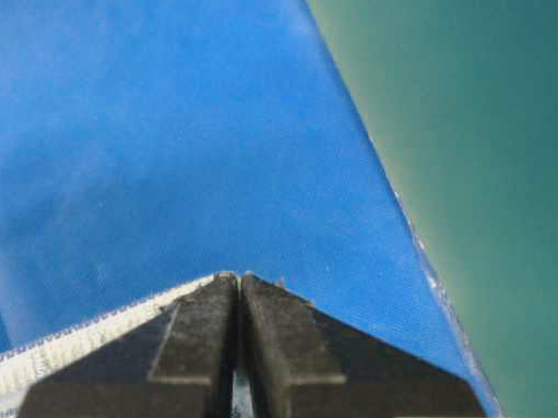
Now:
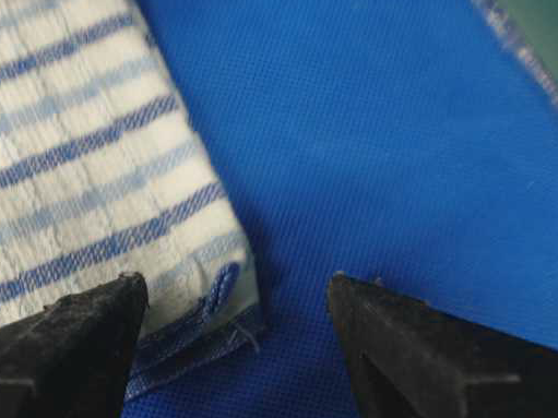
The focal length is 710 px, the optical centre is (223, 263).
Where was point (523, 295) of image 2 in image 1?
out of view
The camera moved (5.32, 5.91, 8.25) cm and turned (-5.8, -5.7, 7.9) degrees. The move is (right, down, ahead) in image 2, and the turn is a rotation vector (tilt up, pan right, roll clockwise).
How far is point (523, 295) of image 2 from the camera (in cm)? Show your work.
Match in image 1: out of view, so can't triangulate
Estimated depth: about 18.4 cm
